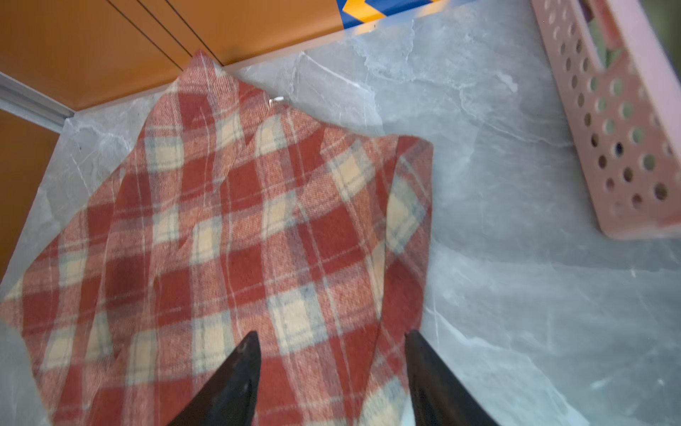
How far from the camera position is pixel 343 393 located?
180 millimetres

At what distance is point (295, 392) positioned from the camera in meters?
0.193

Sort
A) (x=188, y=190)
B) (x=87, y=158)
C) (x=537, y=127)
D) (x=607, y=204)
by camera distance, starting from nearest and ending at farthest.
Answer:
1. (x=607, y=204)
2. (x=537, y=127)
3. (x=188, y=190)
4. (x=87, y=158)

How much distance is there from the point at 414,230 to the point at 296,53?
0.868ft

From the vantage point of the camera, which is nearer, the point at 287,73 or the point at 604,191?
the point at 604,191

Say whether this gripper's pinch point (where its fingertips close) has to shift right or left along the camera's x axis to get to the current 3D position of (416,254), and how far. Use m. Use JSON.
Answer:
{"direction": "right", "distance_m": 0.061}

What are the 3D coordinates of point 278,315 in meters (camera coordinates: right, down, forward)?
(-0.049, 0.093, 0.218)

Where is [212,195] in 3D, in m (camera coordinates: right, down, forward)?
(-0.142, -0.012, 0.285)

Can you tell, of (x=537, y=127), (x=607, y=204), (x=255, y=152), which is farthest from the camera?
(x=255, y=152)

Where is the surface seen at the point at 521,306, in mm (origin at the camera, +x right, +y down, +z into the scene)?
(130, 64, 164)

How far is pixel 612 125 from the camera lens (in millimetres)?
142

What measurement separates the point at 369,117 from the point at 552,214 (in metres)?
0.168

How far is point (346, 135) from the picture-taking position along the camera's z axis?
0.745ft

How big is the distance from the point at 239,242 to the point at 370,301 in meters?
0.148

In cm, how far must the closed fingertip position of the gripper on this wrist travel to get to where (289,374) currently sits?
13.7

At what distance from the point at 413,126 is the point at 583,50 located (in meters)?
0.115

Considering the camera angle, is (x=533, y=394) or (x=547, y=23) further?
(x=547, y=23)

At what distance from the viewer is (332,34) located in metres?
0.316

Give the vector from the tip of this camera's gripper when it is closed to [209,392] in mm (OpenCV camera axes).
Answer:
(-32, -3, -29)

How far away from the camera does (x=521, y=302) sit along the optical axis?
165mm

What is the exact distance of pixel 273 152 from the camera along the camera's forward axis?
0.266m

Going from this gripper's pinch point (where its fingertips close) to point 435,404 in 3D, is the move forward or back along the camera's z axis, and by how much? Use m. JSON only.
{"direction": "back", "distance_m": 0.027}

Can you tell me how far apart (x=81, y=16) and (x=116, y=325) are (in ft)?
1.251

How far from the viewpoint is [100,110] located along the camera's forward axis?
0.436 m

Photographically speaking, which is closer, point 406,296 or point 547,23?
point 406,296

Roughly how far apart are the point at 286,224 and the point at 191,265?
120 millimetres

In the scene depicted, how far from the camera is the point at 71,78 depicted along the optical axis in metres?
0.426
